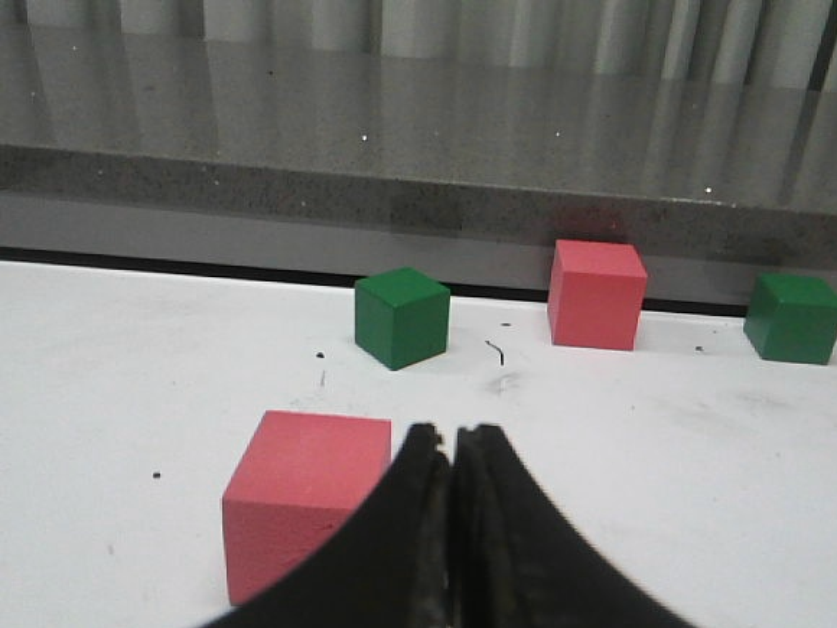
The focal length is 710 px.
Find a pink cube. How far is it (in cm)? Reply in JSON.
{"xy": [598, 277], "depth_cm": 49.3}
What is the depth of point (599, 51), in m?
1.090
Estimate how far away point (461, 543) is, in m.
0.103
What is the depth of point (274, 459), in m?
0.295
